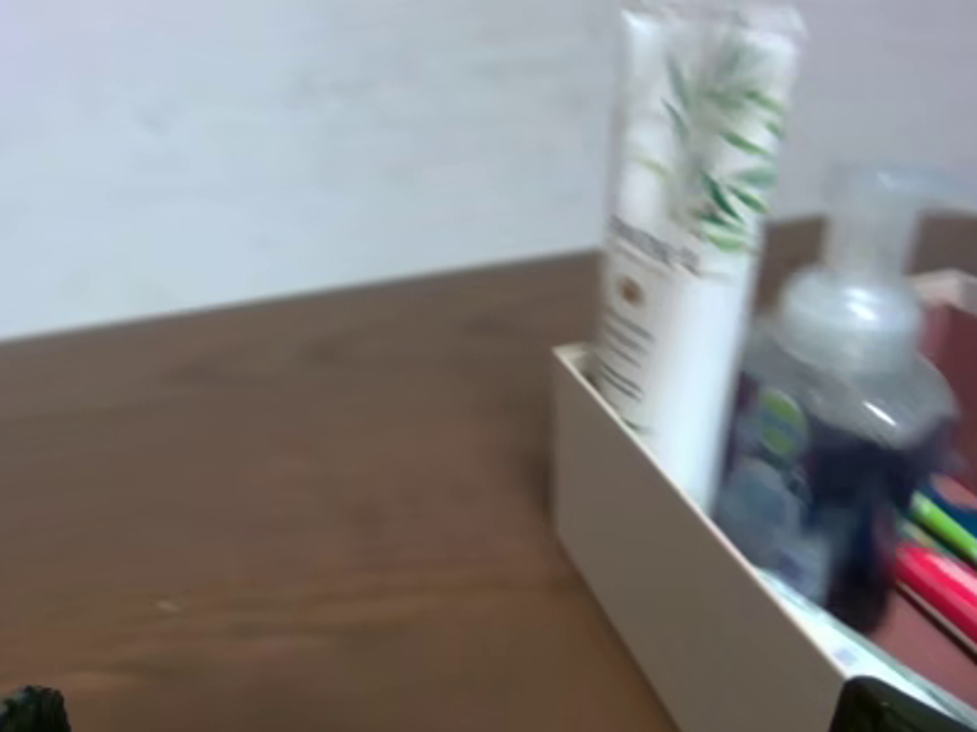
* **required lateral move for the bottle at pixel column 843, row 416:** right
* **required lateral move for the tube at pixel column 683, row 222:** right
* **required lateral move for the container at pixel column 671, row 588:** right
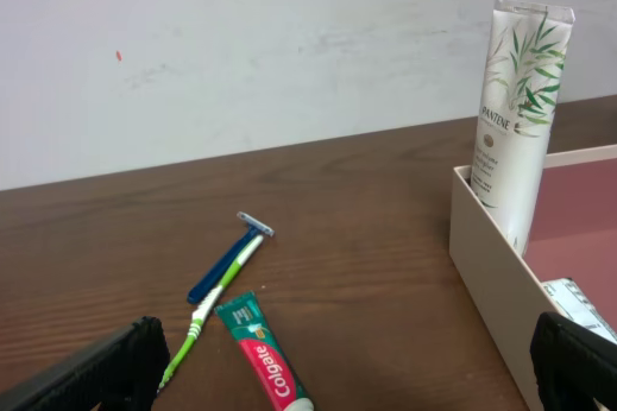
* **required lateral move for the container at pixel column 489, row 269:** right
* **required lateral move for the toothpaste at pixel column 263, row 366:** left
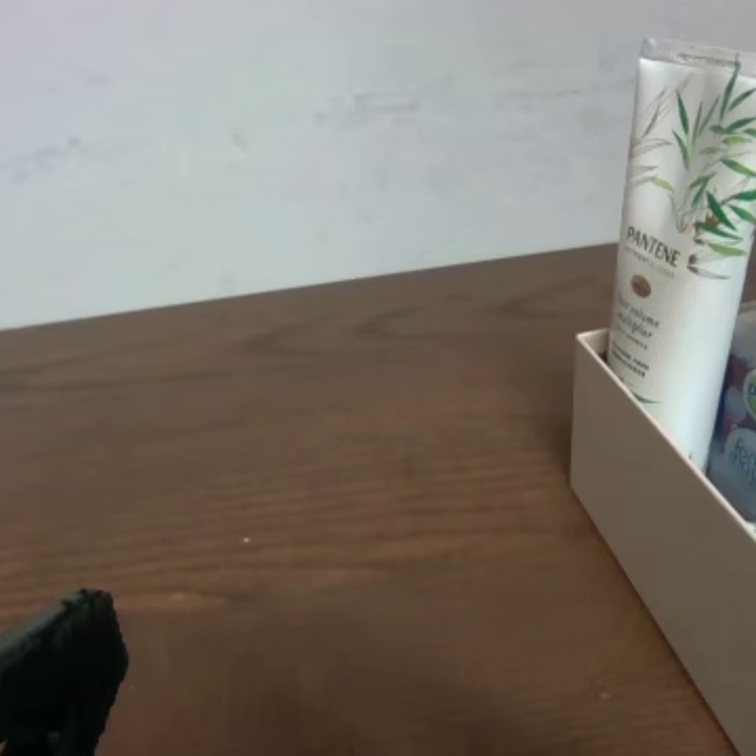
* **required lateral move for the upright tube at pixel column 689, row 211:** right
